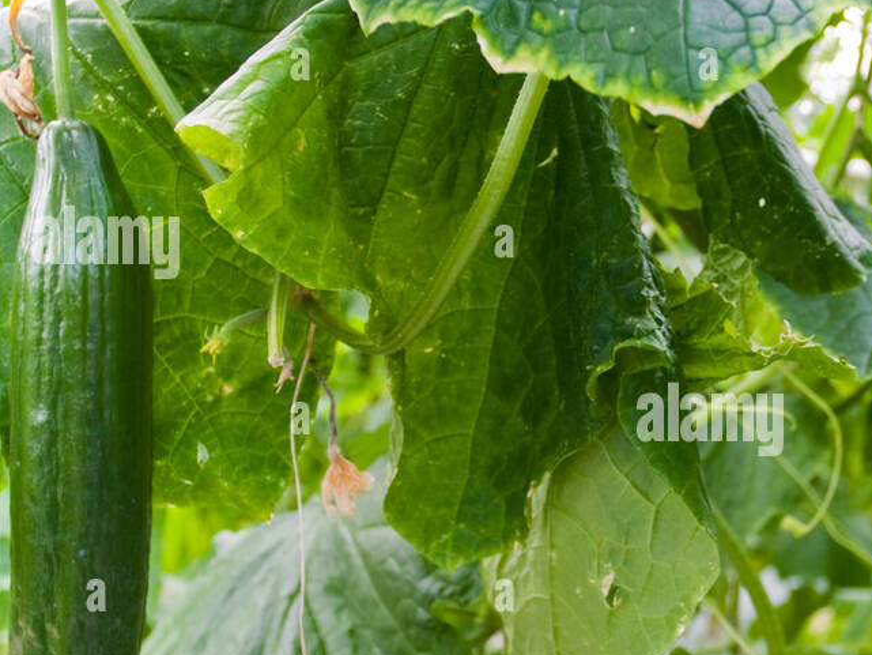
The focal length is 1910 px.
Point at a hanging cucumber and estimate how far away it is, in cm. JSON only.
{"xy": [75, 504], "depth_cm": 67.1}
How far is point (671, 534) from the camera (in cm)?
76.1
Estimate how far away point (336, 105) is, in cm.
72.3
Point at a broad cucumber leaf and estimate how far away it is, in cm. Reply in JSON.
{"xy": [393, 228], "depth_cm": 76.0}
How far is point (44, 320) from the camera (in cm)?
67.6
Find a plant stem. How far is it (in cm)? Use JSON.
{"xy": [478, 210], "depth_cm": 73.0}
